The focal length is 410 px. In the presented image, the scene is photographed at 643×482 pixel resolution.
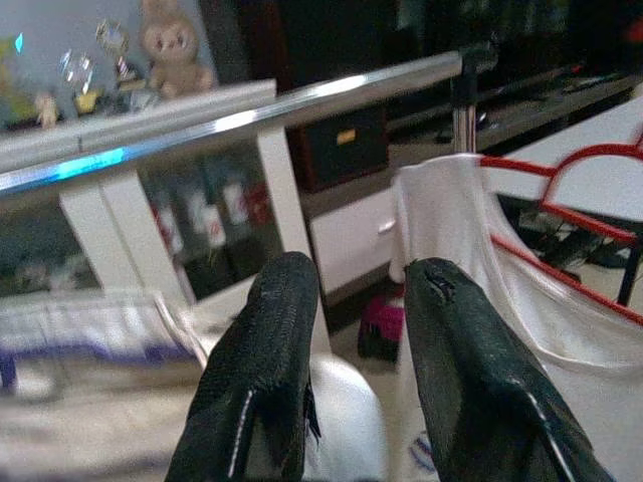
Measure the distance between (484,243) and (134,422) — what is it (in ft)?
0.918

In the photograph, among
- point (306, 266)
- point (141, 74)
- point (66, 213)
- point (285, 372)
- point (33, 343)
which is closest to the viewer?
point (285, 372)

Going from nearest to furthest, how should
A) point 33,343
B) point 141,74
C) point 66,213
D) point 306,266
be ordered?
point 306,266
point 33,343
point 66,213
point 141,74

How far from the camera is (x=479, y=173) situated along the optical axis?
1.094 ft

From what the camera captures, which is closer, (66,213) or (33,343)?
(33,343)

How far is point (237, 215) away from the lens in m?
0.878

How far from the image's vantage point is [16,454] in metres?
0.213

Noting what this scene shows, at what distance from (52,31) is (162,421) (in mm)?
1031

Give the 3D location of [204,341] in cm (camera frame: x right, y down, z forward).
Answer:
(-4.8, 4.0, 15.8)

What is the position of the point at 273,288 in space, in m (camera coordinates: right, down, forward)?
(-0.010, 0.010, 0.079)

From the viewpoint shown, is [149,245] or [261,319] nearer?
[261,319]

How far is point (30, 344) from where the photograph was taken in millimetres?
181

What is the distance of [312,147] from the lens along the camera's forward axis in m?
0.917

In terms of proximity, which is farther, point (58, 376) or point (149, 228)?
point (149, 228)

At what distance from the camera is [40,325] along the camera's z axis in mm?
186

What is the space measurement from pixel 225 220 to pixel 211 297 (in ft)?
0.544

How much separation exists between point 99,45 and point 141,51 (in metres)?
0.089

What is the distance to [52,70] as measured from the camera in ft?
2.988

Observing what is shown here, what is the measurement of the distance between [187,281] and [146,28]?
0.630 m

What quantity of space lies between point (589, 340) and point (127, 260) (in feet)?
2.370

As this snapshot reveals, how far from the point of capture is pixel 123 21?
96.1 cm

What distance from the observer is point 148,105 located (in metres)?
0.775

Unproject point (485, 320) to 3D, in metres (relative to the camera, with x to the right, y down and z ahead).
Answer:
(0.027, 0.014, 0.069)
